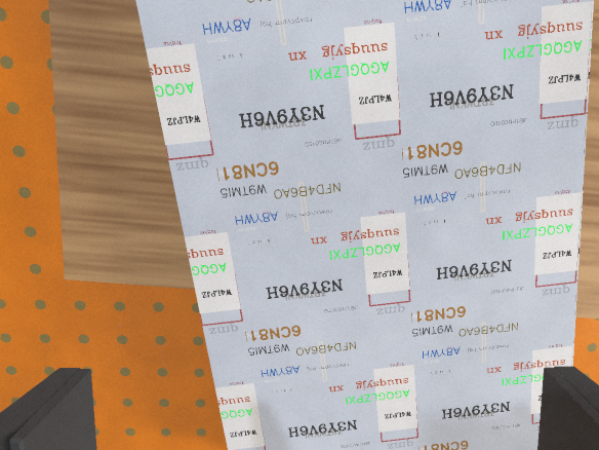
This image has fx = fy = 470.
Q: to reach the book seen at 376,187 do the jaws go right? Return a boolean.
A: true
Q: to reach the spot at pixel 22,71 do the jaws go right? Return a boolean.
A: false
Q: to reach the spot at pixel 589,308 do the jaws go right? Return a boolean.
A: true
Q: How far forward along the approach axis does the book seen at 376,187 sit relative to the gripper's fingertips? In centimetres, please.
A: 7.9 cm
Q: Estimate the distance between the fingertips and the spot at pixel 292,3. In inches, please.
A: 4.9 in
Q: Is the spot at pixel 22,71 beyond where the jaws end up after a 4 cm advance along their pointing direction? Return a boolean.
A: true
